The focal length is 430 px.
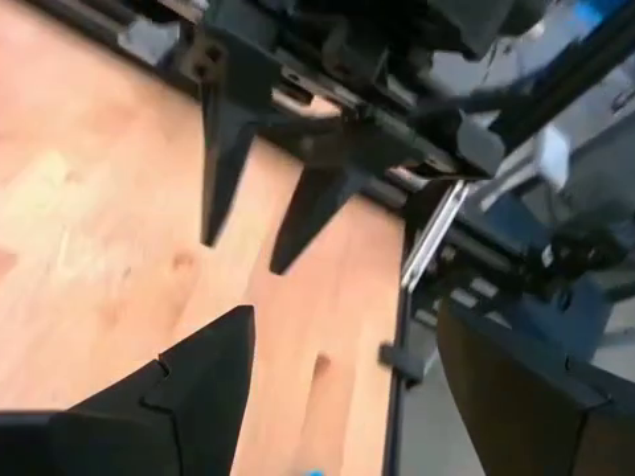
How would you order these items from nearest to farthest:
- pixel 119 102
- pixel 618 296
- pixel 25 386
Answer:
pixel 25 386 → pixel 119 102 → pixel 618 296

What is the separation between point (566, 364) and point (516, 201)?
1516 mm

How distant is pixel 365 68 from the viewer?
16.5cm

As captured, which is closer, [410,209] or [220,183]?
[220,183]

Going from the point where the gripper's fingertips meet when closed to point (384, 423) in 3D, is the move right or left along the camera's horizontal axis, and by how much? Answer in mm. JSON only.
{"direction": "right", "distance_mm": 61}

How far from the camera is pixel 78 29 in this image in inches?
19.66

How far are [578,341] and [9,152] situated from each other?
133.6 cm

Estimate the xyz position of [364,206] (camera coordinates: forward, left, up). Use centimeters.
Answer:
(60.3, -6.5, 4.3)

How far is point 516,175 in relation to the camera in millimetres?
1415

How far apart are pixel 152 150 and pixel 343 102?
34.7 cm

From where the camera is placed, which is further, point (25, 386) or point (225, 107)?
point (25, 386)

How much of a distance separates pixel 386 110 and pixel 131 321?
28.7cm

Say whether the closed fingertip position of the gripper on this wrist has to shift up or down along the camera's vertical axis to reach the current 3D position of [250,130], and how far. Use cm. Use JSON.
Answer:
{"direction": "up", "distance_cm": 6.1}

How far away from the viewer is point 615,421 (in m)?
0.053

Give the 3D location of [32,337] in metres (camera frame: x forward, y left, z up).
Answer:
(0.316, 0.218, -0.076)

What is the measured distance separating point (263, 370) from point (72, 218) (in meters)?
0.225

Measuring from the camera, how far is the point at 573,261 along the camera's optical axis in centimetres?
63.7

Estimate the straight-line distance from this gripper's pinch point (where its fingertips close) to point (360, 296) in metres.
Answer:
0.405

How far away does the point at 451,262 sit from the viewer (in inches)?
25.80

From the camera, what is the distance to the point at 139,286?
38.0 cm

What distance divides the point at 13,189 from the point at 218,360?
39.0 cm

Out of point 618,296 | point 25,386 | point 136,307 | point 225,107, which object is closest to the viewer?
point 225,107

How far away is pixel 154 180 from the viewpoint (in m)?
0.448

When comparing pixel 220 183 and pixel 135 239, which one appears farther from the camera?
pixel 135 239

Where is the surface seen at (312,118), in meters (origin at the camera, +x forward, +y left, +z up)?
(0.534, 0.006, 0.149)

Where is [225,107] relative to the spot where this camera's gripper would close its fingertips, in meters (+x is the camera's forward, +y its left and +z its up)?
(0.048, 0.041, 0.068)

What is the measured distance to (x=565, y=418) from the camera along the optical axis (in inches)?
2.41
